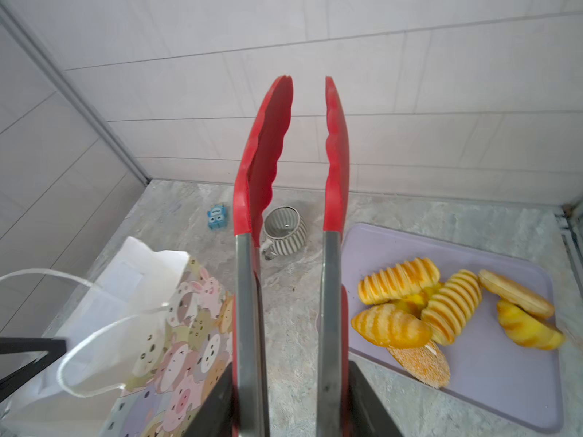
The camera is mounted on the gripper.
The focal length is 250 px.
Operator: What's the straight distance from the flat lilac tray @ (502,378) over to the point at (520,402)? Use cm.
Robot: Approx. 3.3 centimetres.
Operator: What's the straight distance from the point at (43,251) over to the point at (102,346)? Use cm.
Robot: Approx. 51.0 centimetres.
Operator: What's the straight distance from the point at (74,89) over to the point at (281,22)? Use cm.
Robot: Approx. 60.2 centimetres.
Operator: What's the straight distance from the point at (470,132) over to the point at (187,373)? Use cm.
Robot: Approx. 62.5 centimetres.
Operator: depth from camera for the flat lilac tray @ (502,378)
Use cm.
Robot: Approx. 38.0 centimetres.
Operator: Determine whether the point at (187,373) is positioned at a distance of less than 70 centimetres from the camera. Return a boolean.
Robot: True
